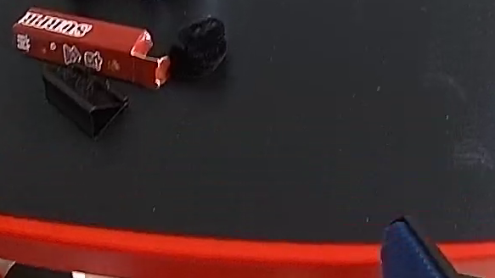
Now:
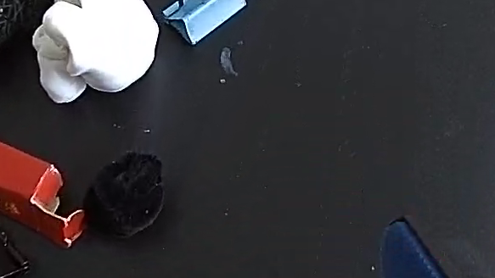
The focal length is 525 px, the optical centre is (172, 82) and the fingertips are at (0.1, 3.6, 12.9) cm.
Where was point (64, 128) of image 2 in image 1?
[146, 17]
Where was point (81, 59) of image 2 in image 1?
out of view
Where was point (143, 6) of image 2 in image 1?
out of view
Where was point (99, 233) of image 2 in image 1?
[177, 80]
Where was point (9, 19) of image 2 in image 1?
out of view
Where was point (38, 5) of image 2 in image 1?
out of view
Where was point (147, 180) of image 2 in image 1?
[216, 31]
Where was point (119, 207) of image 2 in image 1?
[198, 48]
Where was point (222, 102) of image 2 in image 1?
out of view
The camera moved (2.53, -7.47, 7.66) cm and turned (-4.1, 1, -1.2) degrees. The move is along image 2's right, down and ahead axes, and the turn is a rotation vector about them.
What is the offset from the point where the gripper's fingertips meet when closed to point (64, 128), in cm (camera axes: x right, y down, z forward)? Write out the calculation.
Match in image 1: (146, 17)
Lens distortion: small
Corrected for the turn = (146, 17) rotated by (4.1, -1, 1.2) degrees = (138, -22)
Disparity in y = -22 - 128 = -150 px
Pixels from centre = -22 - 82 = -104 px
Depth = (focal length · move down - pixels from centre · move ahead) / disparity = (525 · (-7.47) - (-104) · 7.66) / (-150) = (-3921.75 - (-796.64)) / (-150) = -3125.11 / (-150) = 20.8 cm
Right of the camera = (x - centre x) · depth / focal length = (64 - 172) · 20.8 / 525 = -4.3 cm
Down from the camera = (y - centre y) · depth / focal length = (128 - 82) · 20.8 / 525 = 1.8 cm
From the fingertips = (right, down, depth) - fingertips = (-4.3, 1.8, 20.8) - (0.1, 3.6, 12.9) = (-4.4, -1.8, 7.9) cm
If I closed now, would that point be between the fingertips? no
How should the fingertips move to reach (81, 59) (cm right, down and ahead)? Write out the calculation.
Match in image 1: out of view, so can't triangulate
Estimated depth ≈ 17.3 cm
Right of the camera = (x - centre x) · depth / focal length = (81 - 172) · 17.3 / 525 = -3.0 cm
Down from the camera = (y - centre y) · depth / focal length = (59 - 82) · 17.3 / 525 = -0.8 cm
From the fingertips = (right, down, depth) - fingertips = (-3.0, -0.8, 17.3) - (0.1, 3.6, 12.9) = (-3.1, -4.4, 4.4) cm
If I closed now, would that point be between the fingertips? no
